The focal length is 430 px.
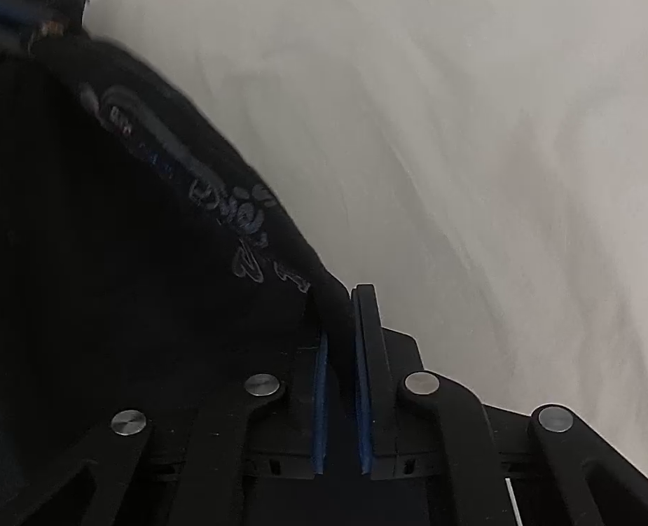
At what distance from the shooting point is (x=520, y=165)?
155mm

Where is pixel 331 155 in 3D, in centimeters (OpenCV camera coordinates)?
(0.3, -4.2, 16.6)

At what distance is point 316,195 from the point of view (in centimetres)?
16.4

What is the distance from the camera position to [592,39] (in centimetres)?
16.1

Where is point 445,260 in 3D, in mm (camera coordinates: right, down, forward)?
(44, 0, 155)

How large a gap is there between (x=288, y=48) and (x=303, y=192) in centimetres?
6.9

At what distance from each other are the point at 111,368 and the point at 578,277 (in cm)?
18.3

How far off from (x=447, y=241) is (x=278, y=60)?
0.107m

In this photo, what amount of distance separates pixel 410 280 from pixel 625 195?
101mm

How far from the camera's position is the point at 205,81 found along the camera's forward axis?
17.6 centimetres

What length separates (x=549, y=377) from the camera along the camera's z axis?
142 millimetres

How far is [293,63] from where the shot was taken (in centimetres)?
17.3

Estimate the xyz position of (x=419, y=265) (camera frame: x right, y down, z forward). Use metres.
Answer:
(0.035, 0.001, 0.156)

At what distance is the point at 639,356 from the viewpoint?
0.138 m

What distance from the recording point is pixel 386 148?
16.3 centimetres

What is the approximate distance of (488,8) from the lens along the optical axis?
0.168 m

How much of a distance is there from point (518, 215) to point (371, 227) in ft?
0.188

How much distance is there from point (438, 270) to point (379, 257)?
0.88 inches
